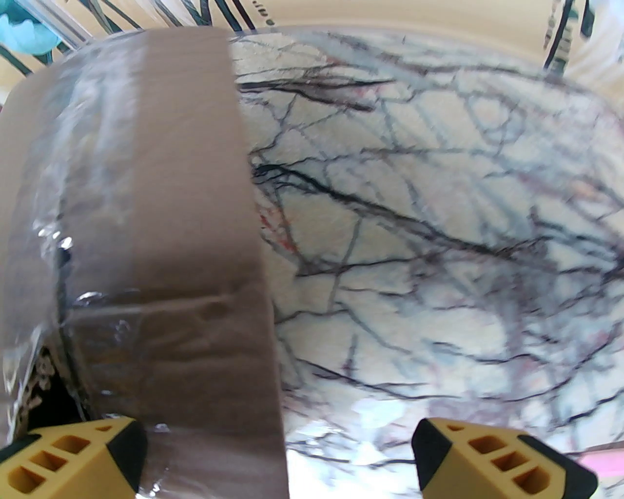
Q1. Please report the distance between the lens and the point at column 117, row 232. Use a full sentence.
A1. Seen from the camera, the point at column 117, row 232 lies at a depth of 94 millimetres.

Q2. Depth check: which is nearer the camera, the point at column 283, row 73 or the point at column 394, row 169? Use a full sentence.
A2. Of the point at column 283, row 73 and the point at column 394, row 169, the camera is closer to the point at column 394, row 169.

Q3. What is the distance between the camera and the point at column 458, row 299? Use a full sentence.
A3. Looking through the camera, the point at column 458, row 299 is about 209 millimetres away.

